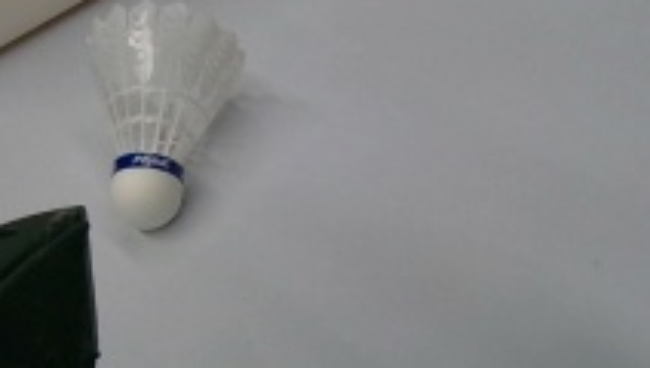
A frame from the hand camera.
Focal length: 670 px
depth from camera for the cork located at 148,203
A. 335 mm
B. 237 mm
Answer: B. 237 mm
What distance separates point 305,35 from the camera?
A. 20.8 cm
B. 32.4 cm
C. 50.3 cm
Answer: B. 32.4 cm
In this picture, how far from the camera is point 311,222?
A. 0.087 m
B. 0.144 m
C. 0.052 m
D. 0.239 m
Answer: D. 0.239 m
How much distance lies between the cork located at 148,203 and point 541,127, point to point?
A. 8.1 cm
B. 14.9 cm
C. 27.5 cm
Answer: B. 14.9 cm
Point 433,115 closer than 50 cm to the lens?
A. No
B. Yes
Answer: B. Yes
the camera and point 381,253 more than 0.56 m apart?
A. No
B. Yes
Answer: A. No
